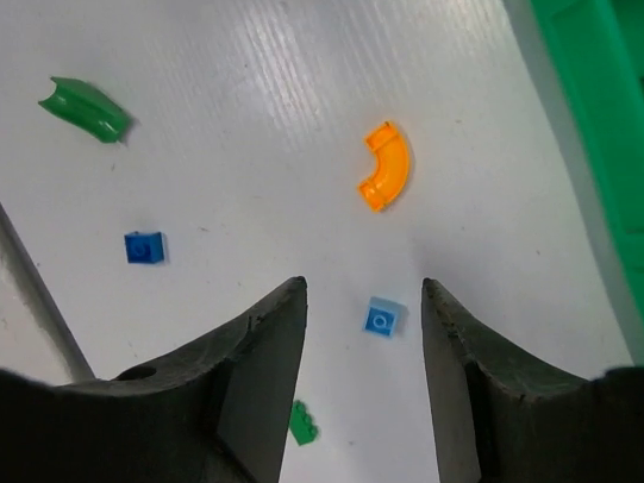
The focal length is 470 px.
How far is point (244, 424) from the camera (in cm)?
8.6
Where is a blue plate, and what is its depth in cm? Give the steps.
Position in the image: (144, 246)
Opposite edges: (125, 248), (163, 248)
Size in the image = 163 - 125 = 38 px
Actual size ≈ 2.0 cm
Distance = focal length * actual size / size in the image = 470 * 2.0 / 38 = 24.7 cm
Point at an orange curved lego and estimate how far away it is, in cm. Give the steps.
Position in the image: (387, 167)
Opposite edges: (381, 209), (391, 123)
Size in the image = sqrt((391 - 381)^2 + (209 - 123)^2) = 87 px
Actual size ≈ 4.1 cm
Distance = focal length * actual size / size in the image = 470 * 4.1 / 87 = 22.1 cm
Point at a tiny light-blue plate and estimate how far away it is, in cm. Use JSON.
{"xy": [383, 318], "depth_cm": 23.6}
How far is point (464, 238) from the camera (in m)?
0.232
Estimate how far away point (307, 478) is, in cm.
27.9
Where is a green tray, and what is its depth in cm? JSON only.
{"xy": [583, 104], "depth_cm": 17.8}
